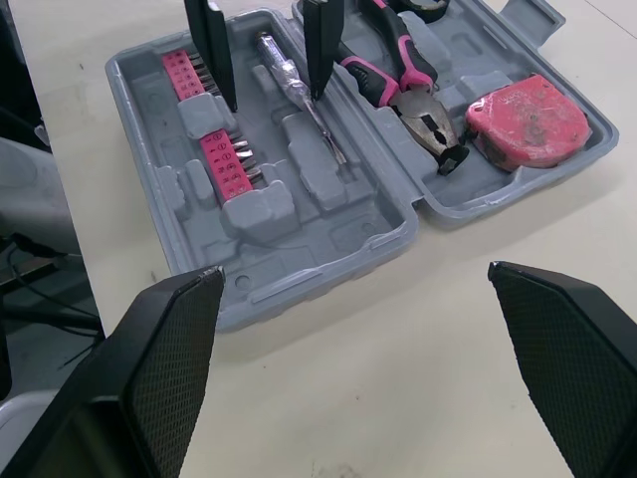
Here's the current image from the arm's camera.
In camera coordinates, the point at 65,58 has a depth of 283 mm.
In camera coordinates, the point at 119,143 has a depth of 245 mm.
Looking through the camera, the point at 489,41 is about 263 mm away.
